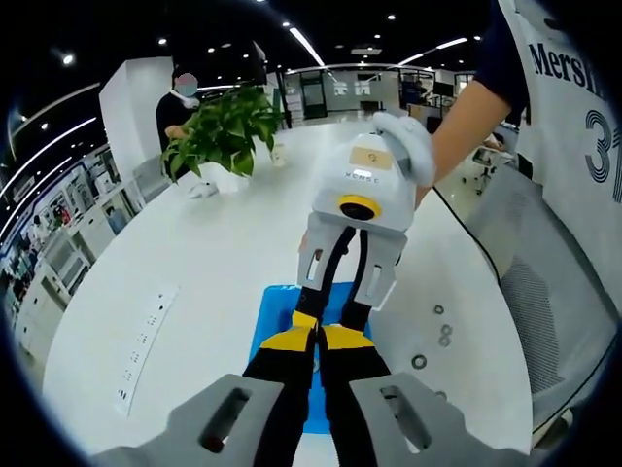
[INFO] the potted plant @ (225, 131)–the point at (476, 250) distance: 63.1 centimeters
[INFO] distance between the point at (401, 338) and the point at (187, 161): 66.3 centimeters
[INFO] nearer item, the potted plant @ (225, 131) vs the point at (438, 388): the point at (438, 388)
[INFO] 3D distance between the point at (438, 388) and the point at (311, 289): 19.3 centimeters
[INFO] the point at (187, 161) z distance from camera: 49.9 centimeters
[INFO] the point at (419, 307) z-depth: 24.3 centimeters
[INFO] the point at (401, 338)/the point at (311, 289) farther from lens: the point at (401, 338)
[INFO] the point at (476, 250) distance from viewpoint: 29.7 centimeters
